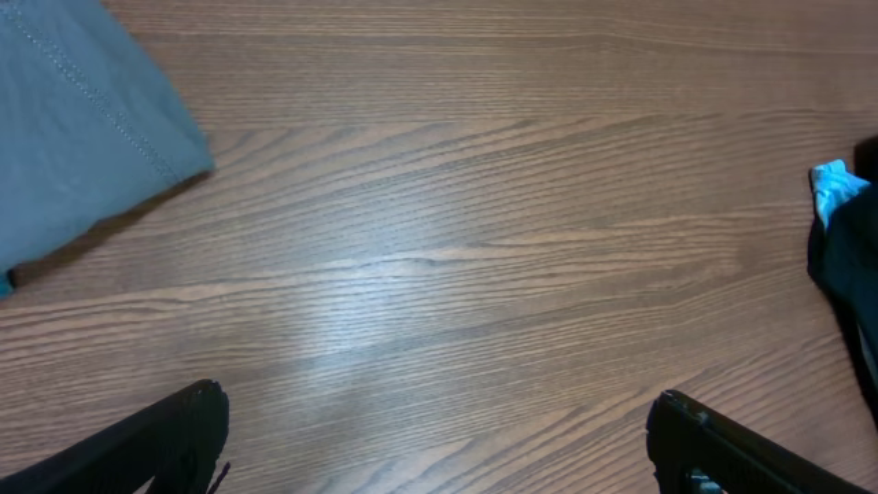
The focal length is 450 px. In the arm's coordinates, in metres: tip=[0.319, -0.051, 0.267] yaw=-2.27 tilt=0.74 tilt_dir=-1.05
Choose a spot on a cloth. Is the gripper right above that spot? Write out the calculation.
Cloth: at (102, 139)
Spot straight below the gripper: (334, 365)
Error right in the picture ≈ -0.159 m
Error up in the picture ≈ 0.142 m
Picture right, in the arm's axes = (cos(yaw), sin(yaw)) = (cos(-2.27), sin(-2.27)) = (-0.644, -0.765)
Picture up, in the arm's axes = (-sin(yaw), cos(yaw)) = (0.765, -0.644)
Move = error right × picture right + error up × picture up = -0.159 × (-0.644, -0.765) + 0.142 × (0.765, -0.644) = (0.211, 0.030) m
Goal = tip + move = (0.319, -0.051) + (0.211, 0.030) = (0.530, -0.021) m
Length of the move = √(0.211² + 0.030²) = 0.213 m
Lined up (within 0.02 m)? 0.213 ≥ 0.02, so no
